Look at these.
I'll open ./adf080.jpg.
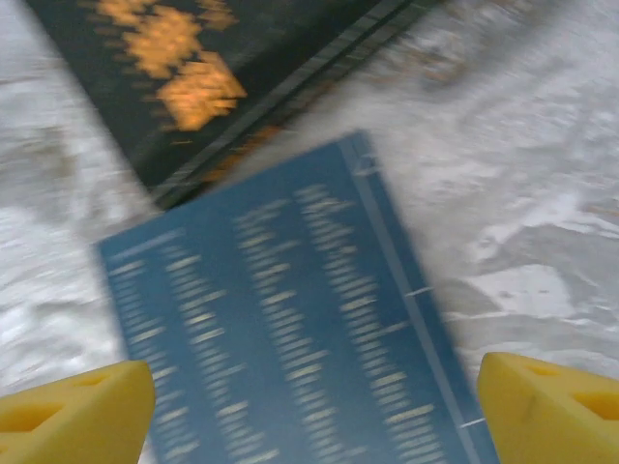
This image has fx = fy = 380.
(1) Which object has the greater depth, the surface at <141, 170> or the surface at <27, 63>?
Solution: surface at <27, 63>
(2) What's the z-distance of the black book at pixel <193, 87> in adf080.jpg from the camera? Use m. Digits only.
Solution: 0.158
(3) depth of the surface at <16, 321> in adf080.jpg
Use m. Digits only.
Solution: 0.184
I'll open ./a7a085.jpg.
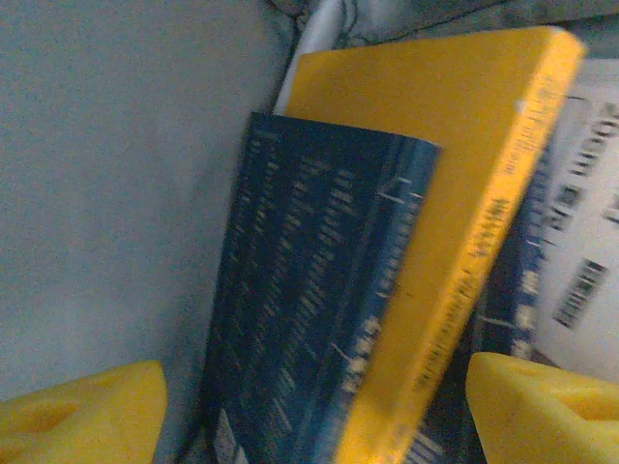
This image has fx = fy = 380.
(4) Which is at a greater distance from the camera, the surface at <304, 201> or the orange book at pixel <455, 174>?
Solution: surface at <304, 201>
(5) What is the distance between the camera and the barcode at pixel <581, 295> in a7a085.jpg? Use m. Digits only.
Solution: 0.100
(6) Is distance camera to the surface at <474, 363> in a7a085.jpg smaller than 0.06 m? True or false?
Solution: False
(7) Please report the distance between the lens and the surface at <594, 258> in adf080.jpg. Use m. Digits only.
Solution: 0.135
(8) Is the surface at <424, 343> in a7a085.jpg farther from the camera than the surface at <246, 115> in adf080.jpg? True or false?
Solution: False
